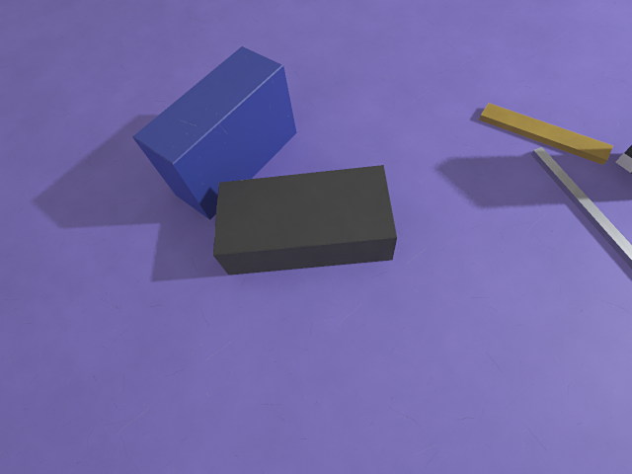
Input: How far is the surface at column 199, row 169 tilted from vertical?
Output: 0°
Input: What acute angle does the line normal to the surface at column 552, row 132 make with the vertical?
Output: 0°
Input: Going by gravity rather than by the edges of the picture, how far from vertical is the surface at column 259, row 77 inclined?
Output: 89°
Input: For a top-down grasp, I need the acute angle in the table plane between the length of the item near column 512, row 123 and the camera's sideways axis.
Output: 34°
